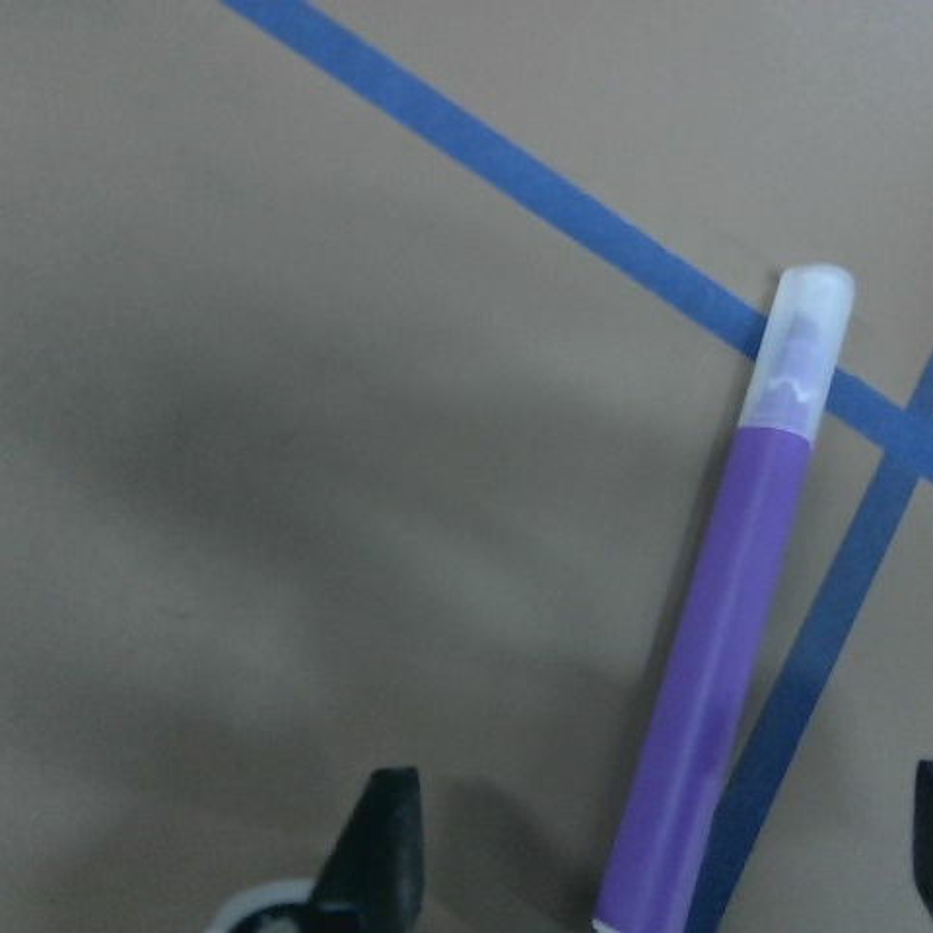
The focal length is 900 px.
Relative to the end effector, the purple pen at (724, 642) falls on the right.
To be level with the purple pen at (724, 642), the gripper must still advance 1.4 cm.
